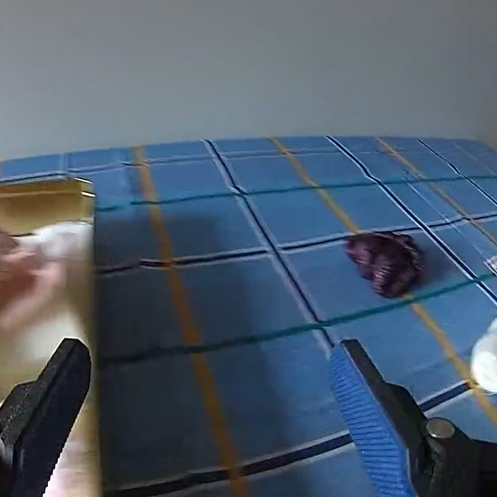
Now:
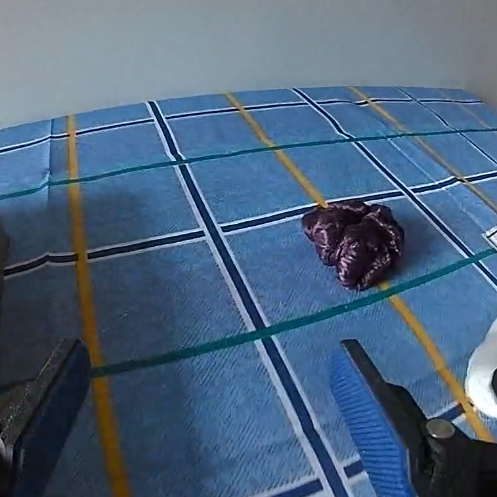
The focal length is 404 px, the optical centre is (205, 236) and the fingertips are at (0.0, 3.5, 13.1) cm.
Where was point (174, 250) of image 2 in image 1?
[245, 262]
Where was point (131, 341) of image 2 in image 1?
[220, 327]
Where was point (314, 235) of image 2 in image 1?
[353, 256]
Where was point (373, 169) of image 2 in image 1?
[397, 208]
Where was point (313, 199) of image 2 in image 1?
[351, 230]
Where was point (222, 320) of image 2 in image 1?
[288, 314]
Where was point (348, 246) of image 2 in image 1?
[380, 264]
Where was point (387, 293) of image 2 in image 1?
[410, 301]
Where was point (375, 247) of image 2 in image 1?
[402, 265]
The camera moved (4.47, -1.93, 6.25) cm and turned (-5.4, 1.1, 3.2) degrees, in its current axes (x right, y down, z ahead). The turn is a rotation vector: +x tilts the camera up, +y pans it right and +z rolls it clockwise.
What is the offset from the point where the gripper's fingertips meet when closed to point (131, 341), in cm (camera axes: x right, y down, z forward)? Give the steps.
Same point in image 1: (220, 327)
Lens distortion: small
With the camera's turn undone = (220, 327) rotated by (5.4, -1.1, -3.2) degrees = (216, 287)
Shift in x = 216 - 131 = 85 px
Pixels from centre = 216 - 205 = 11 px
Depth = (focal length * move right - pixels from centre * move ahead) / shift = (404 * 4.47 - 11 * 6.25) / 85 = (1805.88 - 68.75) / 85 = 1737.13 / 85 = 20.4 cm
Right of the camera ≈ -3.9 cm
Down from the camera ≈ 5.5 cm
Offset = (right, down, depth) - fingertips = (-3.9, 5.5, 20.4) - (0.0, 3.5, 13.1) = (-3.9, 2.0, 7.3) cm
Between the fingers? no
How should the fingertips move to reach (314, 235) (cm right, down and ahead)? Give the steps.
Same point in image 1: (353, 256)
Lens distortion: too large to triangulate
Depth ≈ 22.8 cm
Right of the camera ≈ 6.3 cm
Down from the camera ≈ -0.1 cm
Offset = (right, down, depth) - fingertips = (6.3, -0.1, 22.8) - (0.0, 3.5, 13.1) = (6.3, -3.6, 9.7) cm
Between the fingers? no
